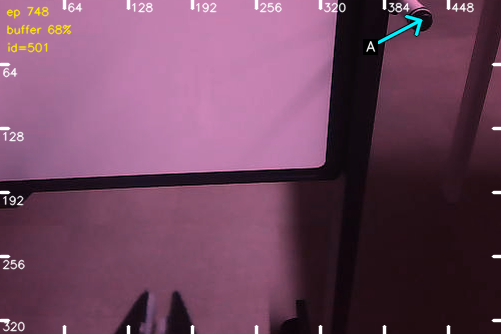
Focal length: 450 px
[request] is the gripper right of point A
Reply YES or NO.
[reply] NO
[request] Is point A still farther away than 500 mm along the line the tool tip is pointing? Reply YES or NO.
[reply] NO
